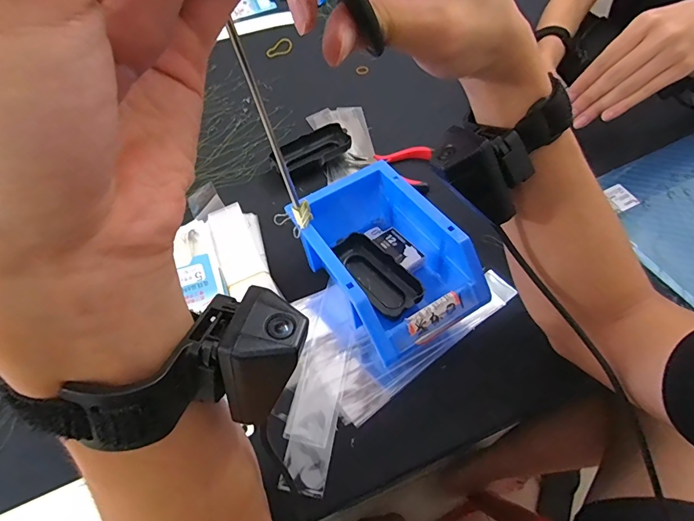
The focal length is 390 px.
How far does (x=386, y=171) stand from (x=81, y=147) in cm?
37.0

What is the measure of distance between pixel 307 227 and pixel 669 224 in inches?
16.91

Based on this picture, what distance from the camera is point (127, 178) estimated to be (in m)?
0.113

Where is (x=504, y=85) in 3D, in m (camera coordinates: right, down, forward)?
(0.093, -0.103, 0.232)

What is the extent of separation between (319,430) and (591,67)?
16.97 inches

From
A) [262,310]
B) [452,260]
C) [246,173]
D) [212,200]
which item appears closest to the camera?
[262,310]

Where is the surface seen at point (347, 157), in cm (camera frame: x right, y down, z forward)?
(0.0, -14.5, 55.8)

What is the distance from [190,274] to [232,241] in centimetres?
7.9

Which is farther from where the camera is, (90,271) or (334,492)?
(334,492)

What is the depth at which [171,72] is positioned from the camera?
0.431 feet

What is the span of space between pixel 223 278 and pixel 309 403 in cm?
16.8

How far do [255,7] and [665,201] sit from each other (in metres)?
0.837

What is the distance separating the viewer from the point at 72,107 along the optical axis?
0.078m

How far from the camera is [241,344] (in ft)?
0.471

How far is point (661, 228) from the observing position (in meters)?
0.464

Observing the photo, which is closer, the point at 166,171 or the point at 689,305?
the point at 166,171

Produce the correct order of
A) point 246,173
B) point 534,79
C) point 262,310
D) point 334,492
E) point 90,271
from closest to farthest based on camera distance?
point 90,271 → point 262,310 → point 534,79 → point 334,492 → point 246,173

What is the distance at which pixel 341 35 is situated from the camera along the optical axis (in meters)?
0.147

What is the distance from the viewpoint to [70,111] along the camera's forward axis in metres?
0.078

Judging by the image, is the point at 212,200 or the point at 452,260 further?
the point at 212,200

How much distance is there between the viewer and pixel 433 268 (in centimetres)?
43.0

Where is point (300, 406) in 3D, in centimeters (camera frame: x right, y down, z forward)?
(-4.5, 13.9, 37.4)

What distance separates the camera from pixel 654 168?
51.7cm
